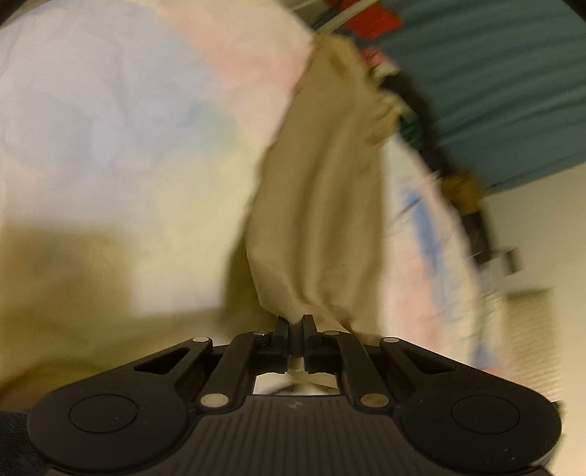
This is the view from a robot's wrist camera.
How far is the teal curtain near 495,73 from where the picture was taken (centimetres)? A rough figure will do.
Roughly 107 centimetres.

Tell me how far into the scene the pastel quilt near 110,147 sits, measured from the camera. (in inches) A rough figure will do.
Roughly 6 inches.

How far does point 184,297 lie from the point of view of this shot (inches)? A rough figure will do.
Roughly 7 inches.

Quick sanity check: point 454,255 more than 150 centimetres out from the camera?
No.

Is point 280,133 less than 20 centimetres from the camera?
No.

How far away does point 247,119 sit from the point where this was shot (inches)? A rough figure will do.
Roughly 10 inches.

